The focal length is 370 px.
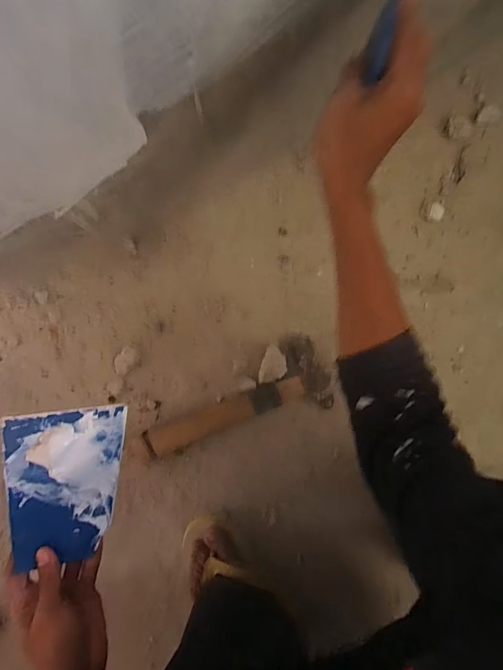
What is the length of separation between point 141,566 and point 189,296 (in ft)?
1.32

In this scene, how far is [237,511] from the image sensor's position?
55.3cm

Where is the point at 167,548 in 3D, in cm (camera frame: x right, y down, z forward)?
(-12.3, 31.4, 53.9)

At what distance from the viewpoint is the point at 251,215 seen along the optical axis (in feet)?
1.85

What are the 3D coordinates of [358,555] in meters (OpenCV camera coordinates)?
(0.153, 0.314, 0.523)

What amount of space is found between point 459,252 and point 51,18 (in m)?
0.57

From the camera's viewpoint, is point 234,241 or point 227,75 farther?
point 234,241

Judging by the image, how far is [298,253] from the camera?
564 mm

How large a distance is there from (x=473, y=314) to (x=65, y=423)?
58.1cm

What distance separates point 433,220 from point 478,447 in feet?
1.18

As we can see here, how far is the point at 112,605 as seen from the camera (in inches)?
20.60

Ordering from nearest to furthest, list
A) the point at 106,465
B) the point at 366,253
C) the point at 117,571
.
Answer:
the point at 366,253
the point at 106,465
the point at 117,571

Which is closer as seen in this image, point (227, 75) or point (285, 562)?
point (227, 75)

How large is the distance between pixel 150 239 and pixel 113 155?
0.646 ft

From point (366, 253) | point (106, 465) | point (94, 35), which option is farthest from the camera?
point (106, 465)

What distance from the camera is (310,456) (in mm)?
561

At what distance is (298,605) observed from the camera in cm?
52.6

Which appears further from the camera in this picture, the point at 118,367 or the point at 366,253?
the point at 118,367

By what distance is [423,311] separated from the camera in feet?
1.88

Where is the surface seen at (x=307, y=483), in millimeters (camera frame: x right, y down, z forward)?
(85, 227, 559)

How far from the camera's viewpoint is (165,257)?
1.822ft

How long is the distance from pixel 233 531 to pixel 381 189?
0.57m

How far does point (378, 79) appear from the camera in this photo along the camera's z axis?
26.2 cm
